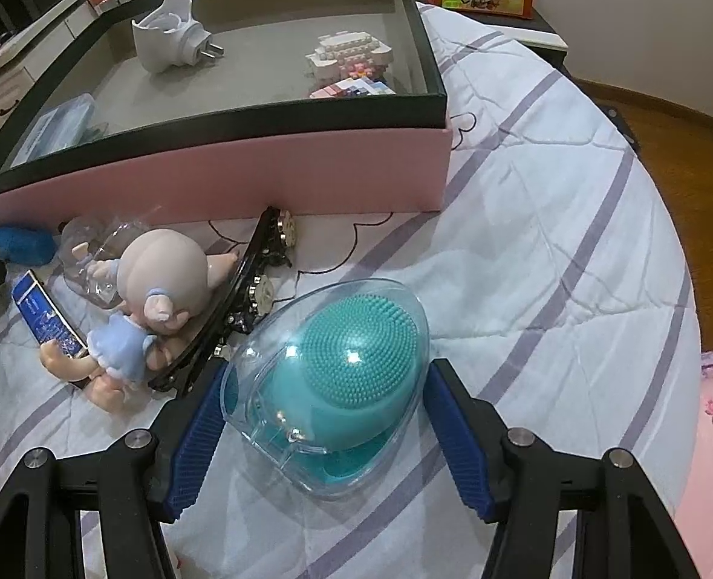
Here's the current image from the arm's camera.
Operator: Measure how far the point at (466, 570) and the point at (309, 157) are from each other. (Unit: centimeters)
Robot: approx 15.6 centimeters
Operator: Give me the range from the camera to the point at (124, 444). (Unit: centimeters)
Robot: About 6.5 centimeters from the camera.
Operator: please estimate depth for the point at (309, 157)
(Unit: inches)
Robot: I'd estimate 5.1 inches.
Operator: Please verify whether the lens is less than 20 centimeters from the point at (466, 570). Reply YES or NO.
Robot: YES
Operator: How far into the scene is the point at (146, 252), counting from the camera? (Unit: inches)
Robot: The camera is 4.8 inches from the point at (146, 252).
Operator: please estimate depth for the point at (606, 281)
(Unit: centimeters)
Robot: Close to 13.4 centimeters.
